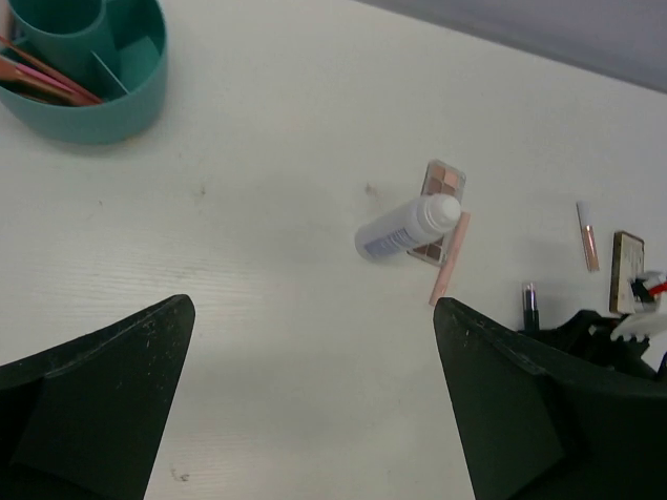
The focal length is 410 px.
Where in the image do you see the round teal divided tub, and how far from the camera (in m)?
(82, 71), 0.330 m

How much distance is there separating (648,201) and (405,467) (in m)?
0.586

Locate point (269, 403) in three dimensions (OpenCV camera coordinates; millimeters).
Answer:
(-64, 155, 409)

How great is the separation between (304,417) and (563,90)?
24.36 inches

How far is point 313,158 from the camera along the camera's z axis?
474mm

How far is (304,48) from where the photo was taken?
495 millimetres

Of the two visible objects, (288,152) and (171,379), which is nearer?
(171,379)

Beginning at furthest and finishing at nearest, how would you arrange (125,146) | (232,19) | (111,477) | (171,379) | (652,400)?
(232,19), (125,146), (171,379), (111,477), (652,400)

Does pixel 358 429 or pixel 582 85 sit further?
pixel 582 85

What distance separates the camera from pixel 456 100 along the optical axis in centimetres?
56.4

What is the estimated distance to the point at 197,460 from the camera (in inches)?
14.88

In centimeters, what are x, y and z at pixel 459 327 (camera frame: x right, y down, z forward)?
(3.8, 2.3, 12.2)

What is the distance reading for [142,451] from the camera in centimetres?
10.9

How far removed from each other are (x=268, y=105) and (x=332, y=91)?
8.4cm

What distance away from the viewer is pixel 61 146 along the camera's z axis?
384mm

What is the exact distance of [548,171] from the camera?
603mm

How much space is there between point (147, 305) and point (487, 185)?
445 millimetres

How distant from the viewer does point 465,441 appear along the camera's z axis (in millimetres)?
117
